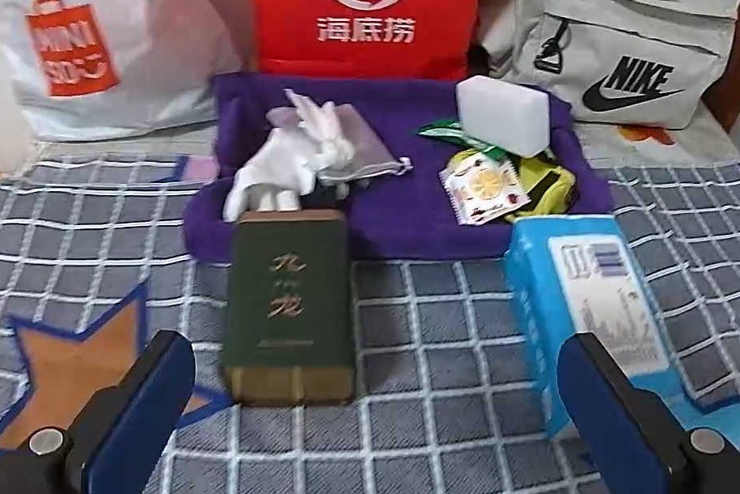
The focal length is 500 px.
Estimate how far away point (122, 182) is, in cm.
43.3
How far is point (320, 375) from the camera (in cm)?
27.4
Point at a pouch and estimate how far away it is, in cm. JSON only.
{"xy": [361, 150], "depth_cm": 44.2}
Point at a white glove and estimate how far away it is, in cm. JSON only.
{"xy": [272, 173], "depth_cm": 39.6}
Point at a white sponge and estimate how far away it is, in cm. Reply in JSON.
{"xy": [502, 112], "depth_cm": 40.1}
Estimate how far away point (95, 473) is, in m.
0.063
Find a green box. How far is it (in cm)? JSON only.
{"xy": [287, 304], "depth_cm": 29.0}
